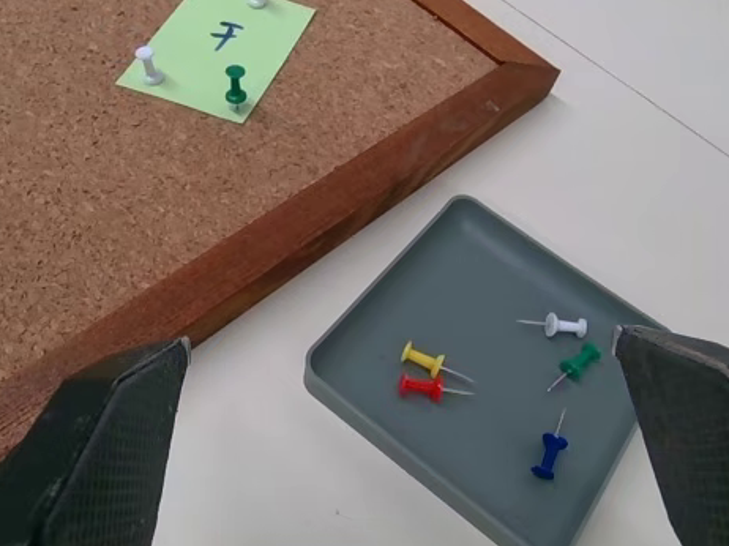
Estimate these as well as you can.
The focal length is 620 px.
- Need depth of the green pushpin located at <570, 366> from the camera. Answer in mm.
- roughly 203 mm
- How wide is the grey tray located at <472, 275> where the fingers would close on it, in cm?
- roughly 9.3 cm
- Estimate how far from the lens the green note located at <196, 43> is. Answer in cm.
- roughly 24.2 cm
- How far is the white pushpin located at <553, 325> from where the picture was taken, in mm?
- roughly 209 mm
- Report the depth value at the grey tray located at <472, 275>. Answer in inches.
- roughly 8.5 in
